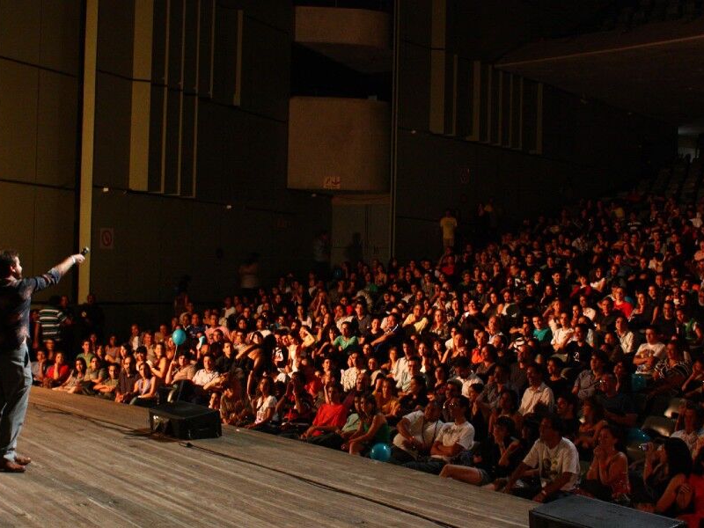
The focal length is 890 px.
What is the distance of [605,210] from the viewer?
14.6 meters

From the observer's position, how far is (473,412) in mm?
7034

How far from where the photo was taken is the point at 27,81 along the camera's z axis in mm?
12241

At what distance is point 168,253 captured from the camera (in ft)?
45.0

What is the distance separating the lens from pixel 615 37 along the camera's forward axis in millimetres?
14131

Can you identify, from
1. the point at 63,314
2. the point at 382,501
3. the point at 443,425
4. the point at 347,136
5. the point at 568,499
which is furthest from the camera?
the point at 347,136

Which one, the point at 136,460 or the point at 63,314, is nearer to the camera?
the point at 136,460

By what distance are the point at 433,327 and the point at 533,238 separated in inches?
194

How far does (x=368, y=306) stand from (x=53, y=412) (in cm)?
510

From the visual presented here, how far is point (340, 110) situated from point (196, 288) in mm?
4071

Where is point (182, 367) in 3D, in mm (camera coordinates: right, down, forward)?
(-1909, 1165, 9981)

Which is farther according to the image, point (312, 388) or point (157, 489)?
point (312, 388)

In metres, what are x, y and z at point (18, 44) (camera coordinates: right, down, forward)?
(-4.58, -3.02, 12.10)

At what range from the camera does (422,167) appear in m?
15.5

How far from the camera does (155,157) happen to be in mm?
13170

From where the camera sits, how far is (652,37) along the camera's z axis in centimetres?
1352

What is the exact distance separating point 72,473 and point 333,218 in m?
12.2

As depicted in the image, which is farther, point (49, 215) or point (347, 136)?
point (347, 136)

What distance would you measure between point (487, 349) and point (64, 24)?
8250 mm

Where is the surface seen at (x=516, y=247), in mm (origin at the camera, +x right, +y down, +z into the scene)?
(2369, -235, 12984)

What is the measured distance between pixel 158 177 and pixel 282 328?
3.56 m

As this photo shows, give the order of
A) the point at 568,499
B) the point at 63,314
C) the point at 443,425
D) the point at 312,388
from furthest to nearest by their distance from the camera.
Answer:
the point at 63,314 → the point at 312,388 → the point at 443,425 → the point at 568,499

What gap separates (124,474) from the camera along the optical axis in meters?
4.91
